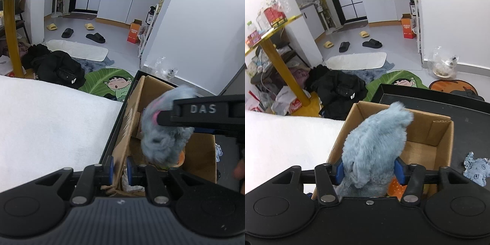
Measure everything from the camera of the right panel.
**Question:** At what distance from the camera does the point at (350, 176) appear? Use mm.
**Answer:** 119 millimeters

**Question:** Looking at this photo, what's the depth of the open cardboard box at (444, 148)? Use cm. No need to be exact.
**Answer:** 17 centimeters

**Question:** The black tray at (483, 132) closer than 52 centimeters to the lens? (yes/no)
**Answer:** yes

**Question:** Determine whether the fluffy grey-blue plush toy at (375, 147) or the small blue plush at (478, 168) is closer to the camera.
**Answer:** the fluffy grey-blue plush toy

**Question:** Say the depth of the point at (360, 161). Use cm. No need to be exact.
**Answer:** 11 centimeters

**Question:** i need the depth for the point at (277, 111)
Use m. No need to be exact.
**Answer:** 0.97 meters

